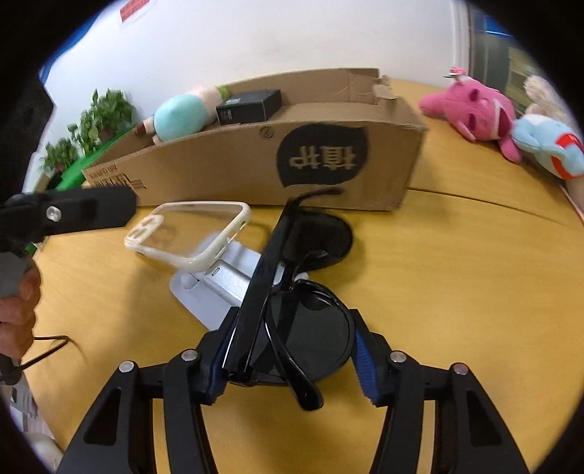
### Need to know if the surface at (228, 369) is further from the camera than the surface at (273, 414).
No.

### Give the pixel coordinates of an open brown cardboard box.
(256, 168)

